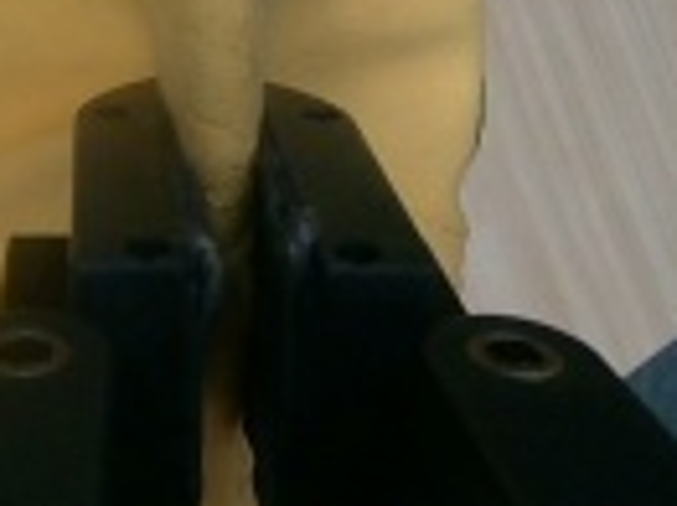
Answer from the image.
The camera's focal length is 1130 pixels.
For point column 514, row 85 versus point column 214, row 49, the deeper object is point column 514, row 85.
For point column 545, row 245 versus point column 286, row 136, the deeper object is point column 545, row 245.
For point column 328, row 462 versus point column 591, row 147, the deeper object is point column 591, row 147.
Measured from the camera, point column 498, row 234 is 0.41 meters away.
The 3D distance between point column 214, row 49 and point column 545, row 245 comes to 0.33 meters.
